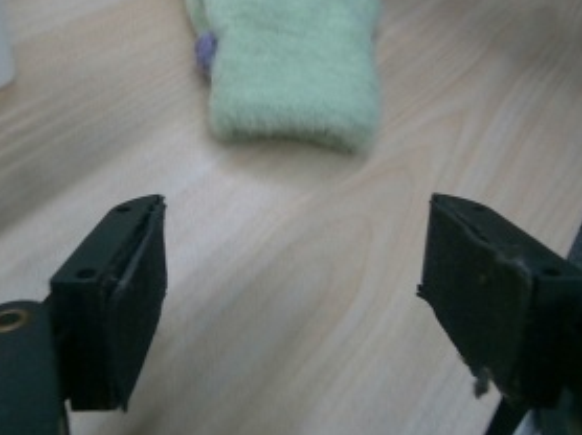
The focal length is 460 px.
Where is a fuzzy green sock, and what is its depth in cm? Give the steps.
Position in the image: (285, 24)
Edge pixels: (197, 46), (371, 46)
Size in pixels = 371 - 197 = 174 px
Real size: about 6.5 cm
Depth = focal length * real size / size in pixels = 460 * 6.5 / 174 = 17.2 cm
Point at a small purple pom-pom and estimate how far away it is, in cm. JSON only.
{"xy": [208, 42], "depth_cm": 16.1}
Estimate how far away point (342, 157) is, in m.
0.165
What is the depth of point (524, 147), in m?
0.192
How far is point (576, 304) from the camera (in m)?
0.067
